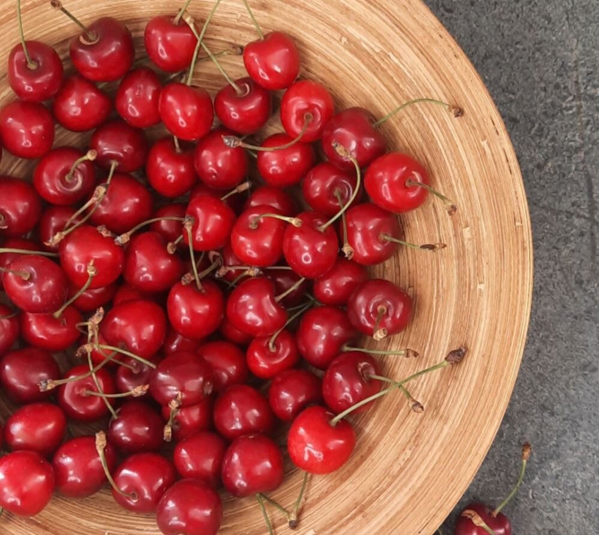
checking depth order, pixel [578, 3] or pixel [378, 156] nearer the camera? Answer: Pixel [378, 156]
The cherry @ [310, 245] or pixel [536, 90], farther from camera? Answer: Pixel [536, 90]
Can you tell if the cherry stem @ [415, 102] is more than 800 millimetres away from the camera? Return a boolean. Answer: False
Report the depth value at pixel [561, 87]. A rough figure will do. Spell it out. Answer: Four hundred thirty millimetres
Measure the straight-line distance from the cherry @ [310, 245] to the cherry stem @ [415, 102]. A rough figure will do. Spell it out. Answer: Sixty-one millimetres
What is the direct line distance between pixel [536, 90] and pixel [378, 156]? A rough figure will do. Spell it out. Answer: One hundred ten millimetres
